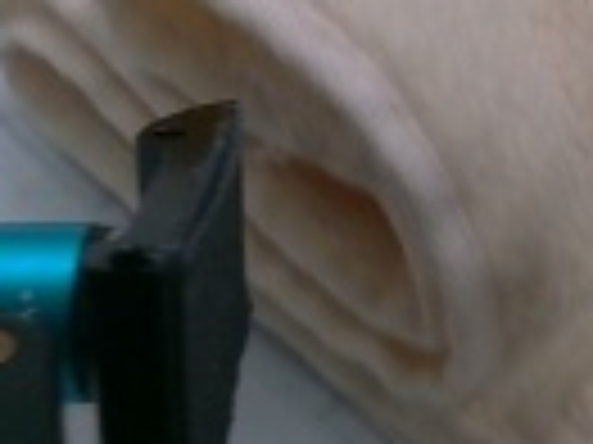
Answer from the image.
<question>Determine whether the spot at (x=20, y=83) is positioned farther from the camera than the spot at (x=355, y=97). (yes/no)</question>
<answer>yes</answer>
<question>Give me the range from the camera to the spot at (x=110, y=124). I need it in inches. A rough figure will do.</question>
<answer>Roughly 6 inches from the viewpoint.</answer>
<question>Of the spot at (x=201, y=414) and the spot at (x=568, y=405), which is a longer way from the camera?</question>
<answer>The spot at (x=568, y=405) is farther.</answer>
<question>does the camera sit more than 3 inches from the spot at (x=15, y=188)
(yes/no)</question>
<answer>yes</answer>
